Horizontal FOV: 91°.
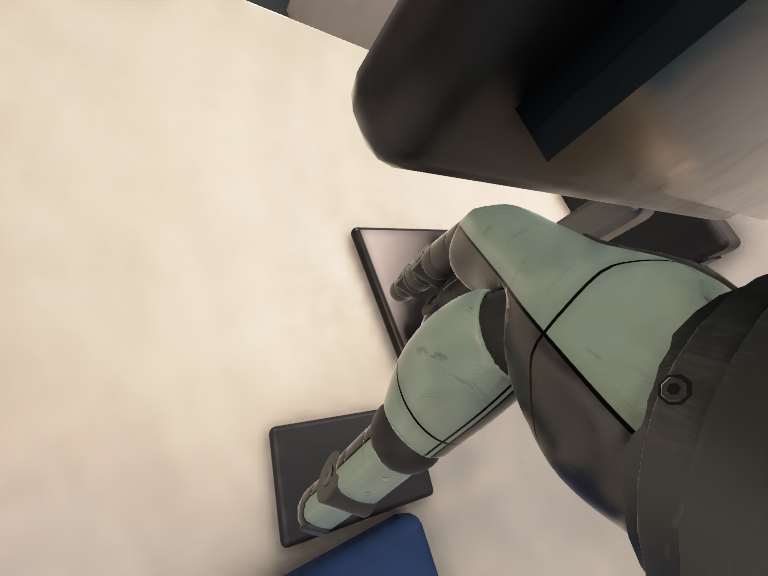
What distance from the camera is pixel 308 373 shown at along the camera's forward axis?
330mm

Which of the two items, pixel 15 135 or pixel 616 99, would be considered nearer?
pixel 616 99

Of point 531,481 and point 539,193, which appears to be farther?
point 539,193

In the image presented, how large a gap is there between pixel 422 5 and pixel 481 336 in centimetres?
10.4

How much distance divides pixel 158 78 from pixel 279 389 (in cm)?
34.0

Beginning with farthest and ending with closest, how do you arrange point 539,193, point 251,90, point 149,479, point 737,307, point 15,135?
point 539,193 > point 251,90 > point 15,135 > point 149,479 > point 737,307

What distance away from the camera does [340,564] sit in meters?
0.245

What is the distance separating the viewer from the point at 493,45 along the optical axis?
11.2 cm

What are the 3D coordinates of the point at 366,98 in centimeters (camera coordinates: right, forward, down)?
(-0.7, 14.2, -7.1)

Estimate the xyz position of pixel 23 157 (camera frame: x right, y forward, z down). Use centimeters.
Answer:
(-26.9, 28.3, -9.7)

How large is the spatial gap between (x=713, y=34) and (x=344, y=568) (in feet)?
1.009

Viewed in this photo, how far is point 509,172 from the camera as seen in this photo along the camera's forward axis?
184 millimetres

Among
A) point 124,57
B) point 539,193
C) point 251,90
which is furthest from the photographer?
point 539,193

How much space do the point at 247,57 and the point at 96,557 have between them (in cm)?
51.9

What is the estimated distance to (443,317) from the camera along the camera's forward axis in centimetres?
9.5

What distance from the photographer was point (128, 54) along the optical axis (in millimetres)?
381

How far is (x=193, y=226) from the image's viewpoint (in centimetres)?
33.4

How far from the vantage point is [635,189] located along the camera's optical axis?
27.7 cm

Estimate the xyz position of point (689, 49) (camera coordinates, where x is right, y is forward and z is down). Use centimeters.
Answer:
(8.2, 10.2, -6.4)

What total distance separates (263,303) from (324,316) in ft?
0.194

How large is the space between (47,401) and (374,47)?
0.269m

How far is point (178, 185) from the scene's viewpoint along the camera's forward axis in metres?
0.344

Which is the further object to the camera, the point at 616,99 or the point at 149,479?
the point at 149,479
